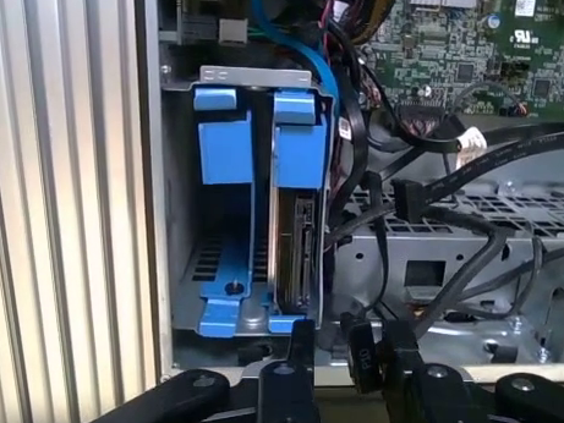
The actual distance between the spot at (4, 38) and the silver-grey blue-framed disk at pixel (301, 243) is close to 26 centimeters.
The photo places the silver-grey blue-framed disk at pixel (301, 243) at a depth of 22 centimeters.
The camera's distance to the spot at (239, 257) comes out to 30 centimeters.
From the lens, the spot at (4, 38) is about 33 centimeters away.
